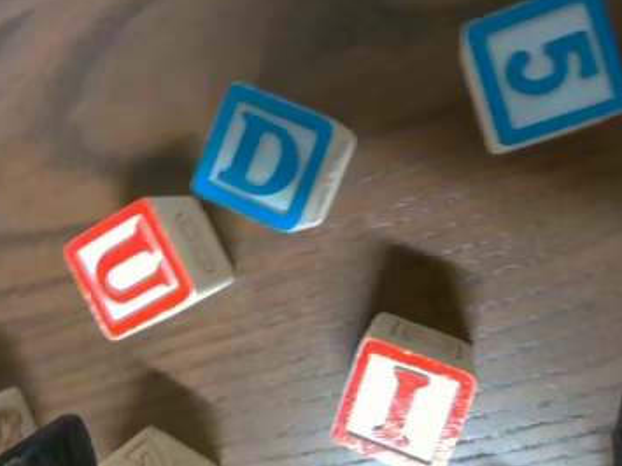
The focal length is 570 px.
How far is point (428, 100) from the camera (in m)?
0.163
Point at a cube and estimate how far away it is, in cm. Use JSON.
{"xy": [410, 381], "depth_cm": 14.0}
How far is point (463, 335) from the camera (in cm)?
16.6
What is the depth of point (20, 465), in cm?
7.9
